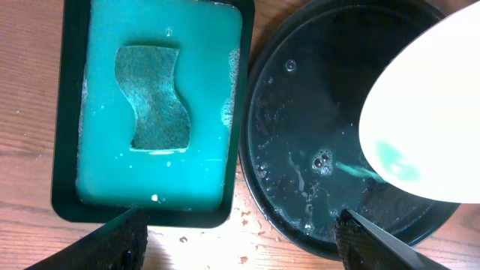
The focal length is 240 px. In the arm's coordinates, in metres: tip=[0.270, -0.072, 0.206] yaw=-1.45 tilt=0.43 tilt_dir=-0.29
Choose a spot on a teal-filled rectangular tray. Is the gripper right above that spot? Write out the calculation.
Teal-filled rectangular tray: pixel (73, 211)
Going straight down, the gripper lands at: (210, 152)
Offset right in the image ≈ -0.150 m
Offset up in the image ≈ -0.061 m
Image right, in the arm's axes = (cos(yaw), sin(yaw)) = (cos(-1.45), sin(-1.45)) = (0.121, -0.993)
Image up, in the arm's axes = (-sin(yaw), cos(yaw)) = (0.993, 0.121)
Move = offset right × image right + offset up × image up = -0.150 × (0.121, -0.993) + (-0.061) × (0.993, 0.121) = (-0.079, 0.142) m
New position = tip + move = (0.270, -0.072) + (-0.079, 0.142) = (0.191, 0.070) m
Length of the move = √((-0.079)² + 0.142²) = 0.162 m
Lined up (within 0.02 m)? 0.162 ≥ 0.02, so no
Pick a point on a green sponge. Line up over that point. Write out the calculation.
Green sponge: pixel (144, 62)
Going straight down, the gripper lands at: (210, 152)
Offset right in the image ≈ -0.074 m
Offset up in the image ≈ 0.104 m
Image right, in the arm's axes = (cos(yaw), sin(yaw)) = (cos(-1.45), sin(-1.45)) = (0.121, -0.993)
Image up, in the arm's axes = (-sin(yaw), cos(yaw)) = (0.993, 0.121)
Move = offset right × image right + offset up × image up = -0.074 × (0.121, -0.993) + 0.104 × (0.993, 0.121) = (0.094, 0.086) m
New position = tip + move = (0.270, -0.072) + (0.094, 0.086) = (0.364, 0.014) m
Length of the move = √(0.094² + 0.086²) = 0.127 m
Lined up to begin with (within 0.02 m)? 0.127 ≥ 0.02, so no
